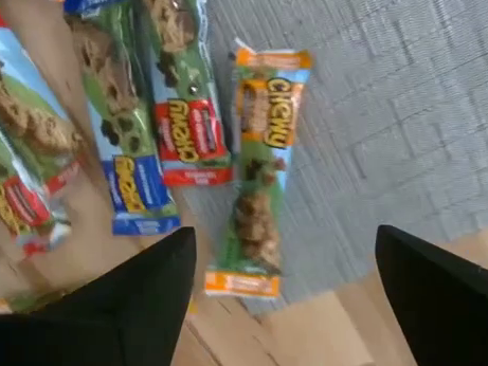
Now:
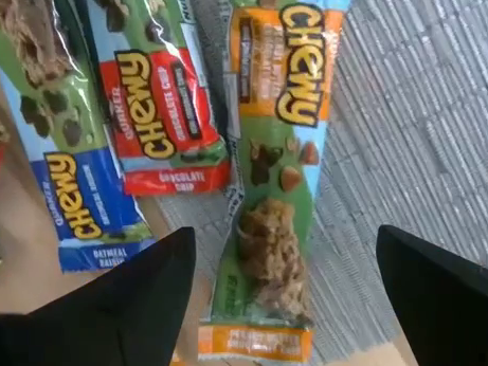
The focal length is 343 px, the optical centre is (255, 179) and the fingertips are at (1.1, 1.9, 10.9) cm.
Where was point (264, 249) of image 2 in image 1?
[251, 221]
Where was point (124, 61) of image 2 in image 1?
[173, 104]
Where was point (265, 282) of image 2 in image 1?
[251, 242]
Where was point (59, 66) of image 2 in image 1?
[130, 103]
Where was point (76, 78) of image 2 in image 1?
[139, 111]
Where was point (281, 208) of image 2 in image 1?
[262, 196]
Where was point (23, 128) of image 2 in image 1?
[100, 139]
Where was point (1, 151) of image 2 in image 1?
[82, 153]
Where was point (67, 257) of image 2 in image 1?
[118, 226]
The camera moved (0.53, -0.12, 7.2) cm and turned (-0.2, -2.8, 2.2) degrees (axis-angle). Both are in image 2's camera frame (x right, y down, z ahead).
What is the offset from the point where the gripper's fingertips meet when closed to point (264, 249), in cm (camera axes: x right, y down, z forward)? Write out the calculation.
Match in image 1: (251, 221)
Lens distortion: small
Without the rotation = (251, 221) rotated by (0.2, 2.8, -2.2) degrees = (269, 220)
Parallax in y = 220 - 249 = -29 px
Pixels from centre = 220 - 179 = 41 px
Depth = (focal length * move down - pixels from centre * move ahead) / parallax = (343 * (-0.12) - 41 * 7.2) / (-29) = (-41.16 - 295.2) / (-29) = -336.36 / (-29) = 11.6 cm
Right of the camera = (x - centre x) * depth / focal length = (264 - 255) * 11.6 / 343 = 0.3 cm
Down from the camera = (y - centre y) * depth / focal length = (249 - 179) * 11.6 / 343 = 2.4 cm
From the fingertips = (right, down, depth) - fingertips = (0.3, 2.4, 11.6) - (1.1, 1.9, 10.9) = (-0.8, 0.5, 0.7) cm
Would closing now pinch that exact spot? yes
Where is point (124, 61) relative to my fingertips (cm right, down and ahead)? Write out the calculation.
Match in image 1: (173, 104)
Lens distortion: small
Without the rotation = (173, 104) rotated by (0.2, 2.8, -2.2) degrees = (188, 106)
Parallax in x = 188 - 124 = 64 px
Pixels from centre = 188 - 255 = -67 px
Depth = (focal length * move right - pixels from centre * move ahead) / parallax = (343 * 0.53 - (-67) * 7.2) / 64 = (181.79 - (-482.4)) / 64 = 664.19 / 64 = 10.4 cm
Right of the camera = (x - centre x) * depth / focal length = (124 - 255) * 10.4 / 343 = -4.0 cm
Down from the camera = (y - centre y) * depth / focal length = (61 - 179) * 10.4 / 343 = -3.6 cm
From the fingertips = (right, down, depth) - fingertips = (-4.0, -3.6, 10.4) - (1.1, 1.9, 10.9) = (-5.1, -5.5, -0.5) cm
Would closing now pinch that exact spot? no
